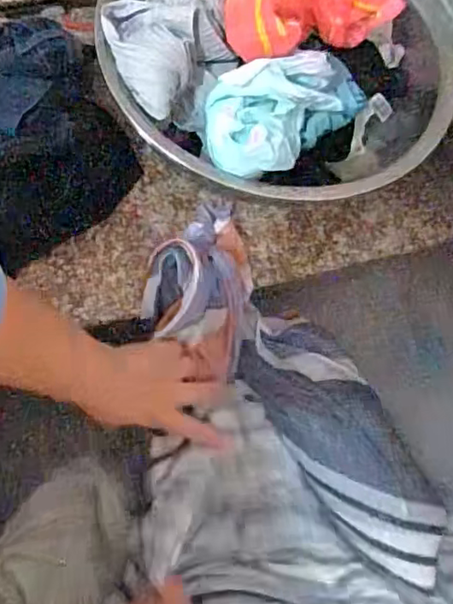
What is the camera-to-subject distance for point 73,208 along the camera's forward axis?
1.850 ft

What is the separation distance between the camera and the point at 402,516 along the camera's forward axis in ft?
1.911

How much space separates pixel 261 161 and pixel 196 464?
0.288 m

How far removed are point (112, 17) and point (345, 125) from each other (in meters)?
0.255

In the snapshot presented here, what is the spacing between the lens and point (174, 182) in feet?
1.987

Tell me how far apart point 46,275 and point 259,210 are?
0.781 ft

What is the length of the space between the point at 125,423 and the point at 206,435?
87 millimetres

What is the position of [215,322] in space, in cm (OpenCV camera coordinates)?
(-1.5, 1.5, 59.1)

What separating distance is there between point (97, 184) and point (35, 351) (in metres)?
0.184

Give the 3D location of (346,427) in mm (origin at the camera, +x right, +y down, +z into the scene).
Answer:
(112, 115, 609)

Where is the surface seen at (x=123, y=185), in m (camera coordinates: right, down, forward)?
(-0.110, -0.125, 0.581)

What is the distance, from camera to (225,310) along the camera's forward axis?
594 millimetres

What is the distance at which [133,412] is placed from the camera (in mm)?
538

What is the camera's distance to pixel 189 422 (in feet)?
1.887

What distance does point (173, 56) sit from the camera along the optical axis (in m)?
0.479

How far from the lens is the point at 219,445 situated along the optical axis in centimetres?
58.8

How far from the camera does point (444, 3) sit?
62.7 cm

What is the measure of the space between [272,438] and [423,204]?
0.292 m
